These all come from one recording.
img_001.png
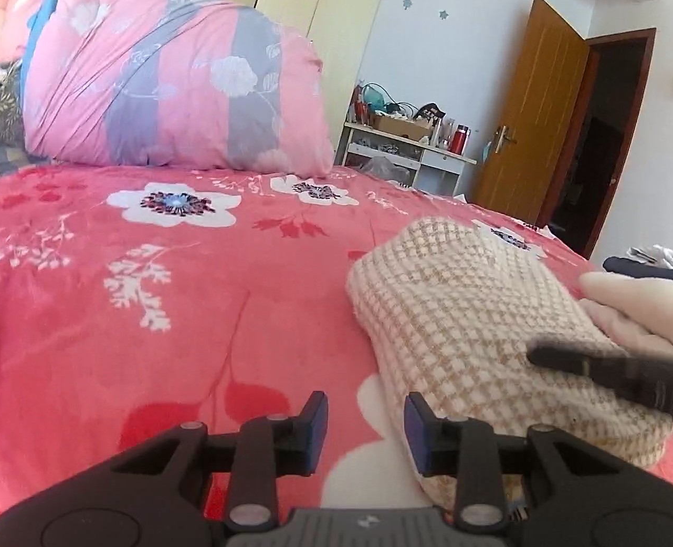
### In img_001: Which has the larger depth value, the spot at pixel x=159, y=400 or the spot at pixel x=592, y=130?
The spot at pixel x=592, y=130 is deeper.

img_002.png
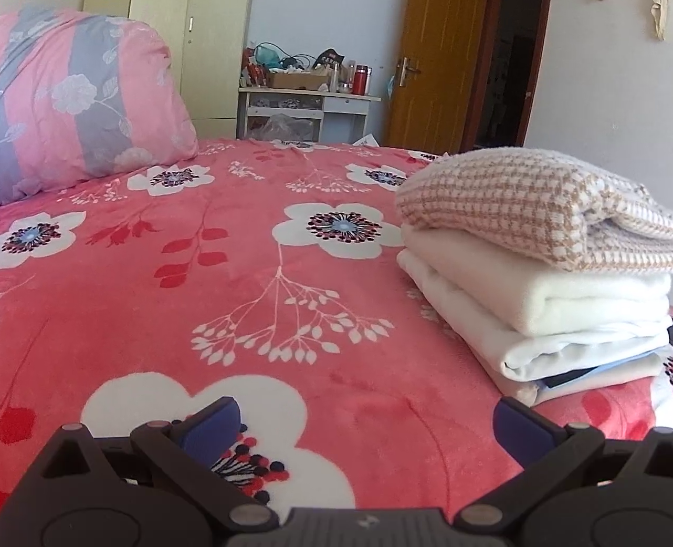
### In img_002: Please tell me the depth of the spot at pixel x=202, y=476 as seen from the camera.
Around 0.070 m.

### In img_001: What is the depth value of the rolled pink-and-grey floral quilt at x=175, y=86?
0.756 m or so.

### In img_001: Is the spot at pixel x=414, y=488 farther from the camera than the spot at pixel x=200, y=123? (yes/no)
no

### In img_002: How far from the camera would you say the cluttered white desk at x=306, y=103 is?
2.284 m, roughly.

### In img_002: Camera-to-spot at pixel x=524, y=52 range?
About 2.562 m.

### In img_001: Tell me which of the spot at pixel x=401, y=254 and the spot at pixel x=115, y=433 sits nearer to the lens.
The closer one is the spot at pixel x=115, y=433.

